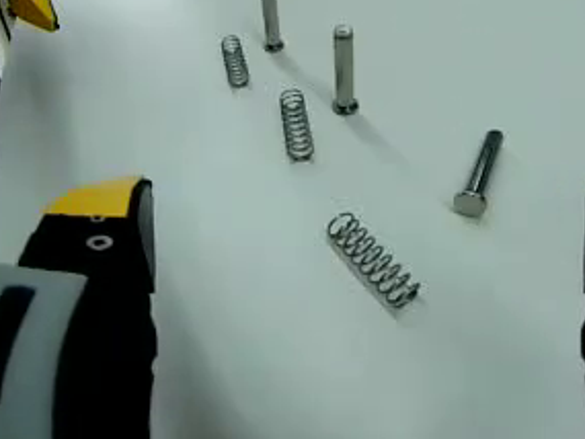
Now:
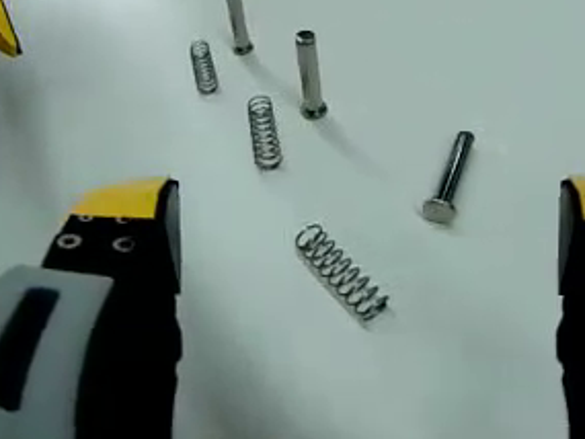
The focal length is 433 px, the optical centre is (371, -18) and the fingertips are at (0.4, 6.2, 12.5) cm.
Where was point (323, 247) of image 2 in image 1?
[355, 234]
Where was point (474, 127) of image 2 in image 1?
[502, 127]
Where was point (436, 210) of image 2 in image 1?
[467, 203]
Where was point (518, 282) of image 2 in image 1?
[542, 277]
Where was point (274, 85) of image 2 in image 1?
[305, 81]
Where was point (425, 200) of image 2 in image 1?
[456, 193]
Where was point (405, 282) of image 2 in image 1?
[435, 272]
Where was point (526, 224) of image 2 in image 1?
[550, 221]
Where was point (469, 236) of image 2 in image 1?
[497, 230]
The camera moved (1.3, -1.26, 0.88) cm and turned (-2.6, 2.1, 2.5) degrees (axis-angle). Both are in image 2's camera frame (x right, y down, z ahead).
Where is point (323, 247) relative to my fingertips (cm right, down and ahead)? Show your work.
Match in image 1: (355, 234)
Lens distortion: too large to triangulate
Estimated depth ≈ 17.4 cm
Right of the camera ≈ -2.2 cm
Down from the camera ≈ 12.4 cm
Offset = (right, down, depth) − fingertips = (-2.2, 12.4, 17.4) − (0.4, 6.2, 12.5) = (-2.6, 6.2, 4.9) cm
Would the fingertips close on that exact spot? no
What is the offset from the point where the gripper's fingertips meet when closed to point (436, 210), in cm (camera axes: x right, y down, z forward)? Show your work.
Match in image 1: (467, 203)
Lens distortion: large, but it has little effect on this depth
Corrected for the turn = (467, 203) rotated by (2.6, -2.1, -2.5) degrees = (457, 173)
Disparity in y = 173 − 210 = -37 px
Pixels from centre = 173 − (-18) = 191 px
Depth = (focal length × move down − pixels from centre × move ahead) / disparity = (433 × (-1.26) − 191 × 0.88) / (-37) = (-545.58 − 168.08) / (-37) = -713.66 / (-37) = 19.3 cm
Right of the camera ≈ 3.2 cm
Down from the camera ≈ 11.4 cm
Offset = (right, down, depth) − fingertips = (3.2, 11.4, 19.3) − (0.4, 6.2, 12.5) = (2.8, 5.2, 6.8) cm
Would the fingertips close on that exact spot? no
